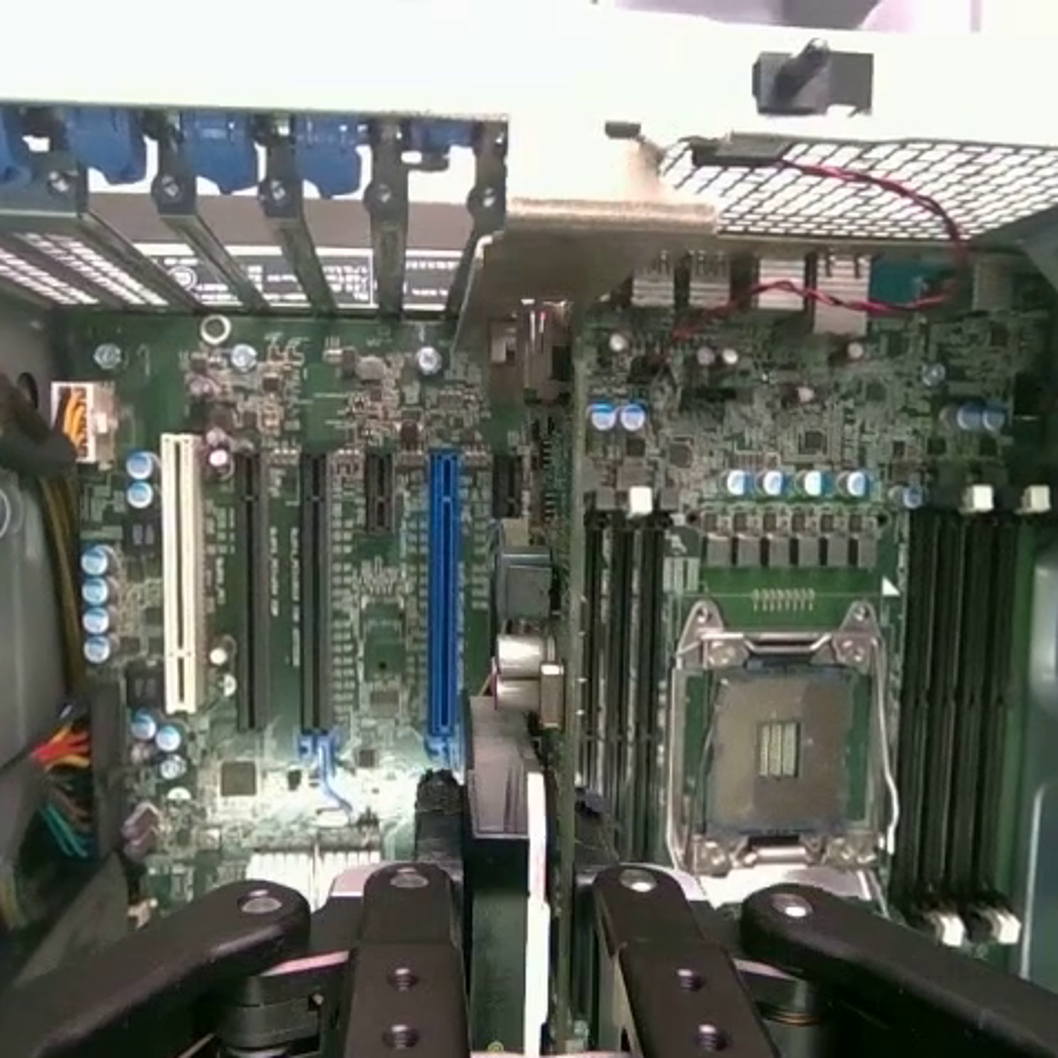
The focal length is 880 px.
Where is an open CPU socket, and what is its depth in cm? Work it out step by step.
Location: (777, 741)
Endpoints: (778, 631), (778, 863)
Apparent size = 863 - 631 = 232 px
Actual size ≈ 8.0 cm
Distance = focal length * actual size / apparent size = 880 * 8.0 / 232 = 30.3 cm
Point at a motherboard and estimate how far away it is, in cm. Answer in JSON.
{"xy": [355, 422], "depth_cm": 28.0}
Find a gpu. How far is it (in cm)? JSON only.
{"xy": [509, 766], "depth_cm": 13.6}
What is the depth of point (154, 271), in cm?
22.0
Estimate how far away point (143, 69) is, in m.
0.125
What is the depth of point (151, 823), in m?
0.283
